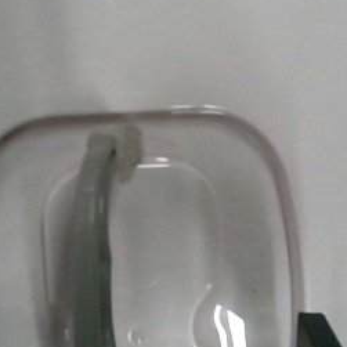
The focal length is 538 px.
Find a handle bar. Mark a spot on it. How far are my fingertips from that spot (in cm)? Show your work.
Where the fingertips would meet: pixel (142, 344), depth ~ 16.4 cm
Handle bar: pixel (93, 275), depth ~ 15.4 cm
Ahead = object depth - fingertip depth = 15.4 - 16.4 = -1.0 cm
Right of the fingertips ~ -1.3 cm
Down from the fingertips ~ -2.4 cm
Total distance = sqrt(ahead**2 + right**2 + down**2) = sqrt((-1.0)**2 + (-1.3)**2 + (-2.4)**2) = 2.9 cm
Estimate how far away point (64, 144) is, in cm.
14.7
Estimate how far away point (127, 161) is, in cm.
15.2
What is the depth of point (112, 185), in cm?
15.2
